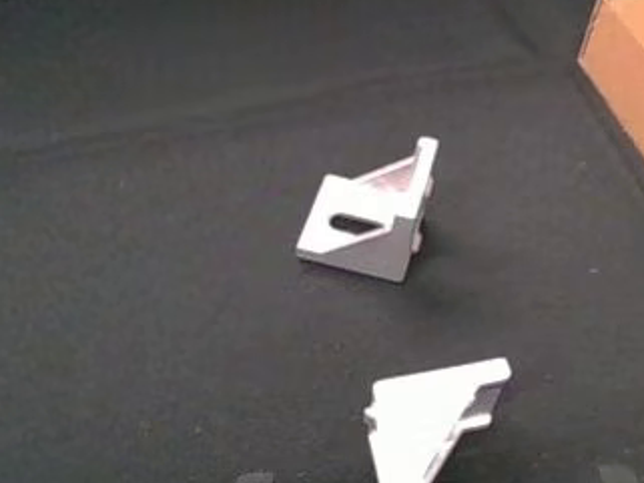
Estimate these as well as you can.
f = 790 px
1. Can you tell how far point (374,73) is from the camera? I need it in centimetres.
34.2
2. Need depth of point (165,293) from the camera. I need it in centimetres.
27.6
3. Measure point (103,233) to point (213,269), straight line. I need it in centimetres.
4.3
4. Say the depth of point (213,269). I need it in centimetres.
28.2
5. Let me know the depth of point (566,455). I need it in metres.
0.247
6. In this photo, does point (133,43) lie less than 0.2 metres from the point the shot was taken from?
no
